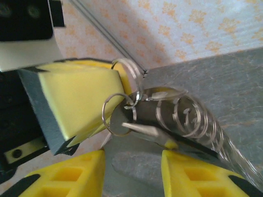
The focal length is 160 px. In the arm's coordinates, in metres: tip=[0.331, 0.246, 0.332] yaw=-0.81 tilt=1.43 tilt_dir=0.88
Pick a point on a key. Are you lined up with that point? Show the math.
Key: at (148, 130)
Where the gripper would land, going straight down: (133, 157)
Error right in the image ≈ 0.025 m
Error up in the image ≈ -0.007 m, after correcting for the viewing angle (in raw pixels, the point is above the landing spot)
Image right, in the arm's axes = (cos(yaw), sin(yaw)) = (cos(-0.81), sin(-0.81)) = (0.689, -0.724)
Image up, in the arm's axes = (-sin(yaw), cos(yaw)) = (0.724, 0.689)
Move = error right · image right + error up · image up = 0.025 · (0.689, -0.724) + (-0.007) · (0.724, 0.689) = (0.012, -0.023) m
New position = tip + move = (0.331, 0.246) + (0.012, -0.023) = (0.343, 0.223) m
Distance to move = √(0.012² + (-0.023)²) = 0.026 m
Lined up (within 0.02 m)? 0.026 ≥ 0.02, so no
